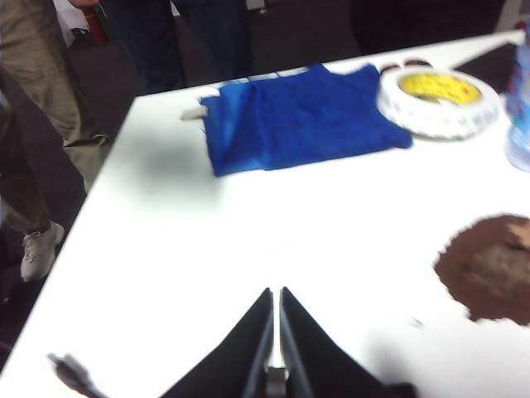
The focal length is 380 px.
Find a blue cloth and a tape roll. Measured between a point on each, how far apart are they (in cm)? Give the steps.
Blue cloth: pixel (315, 115), depth ≈ 41.8 cm
Tape roll: pixel (416, 89), depth ≈ 41.5 cm
Offset across the image ≈ 11.4 cm
Depth offset = 41.8 − 41.5 = 0.3 cm
Total distance = √(offset across the image² + depth offset²) = √(11.4² + 0.3²) = 11.4 cm
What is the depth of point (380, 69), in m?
0.500
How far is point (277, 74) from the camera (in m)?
0.541
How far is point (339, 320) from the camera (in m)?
0.254
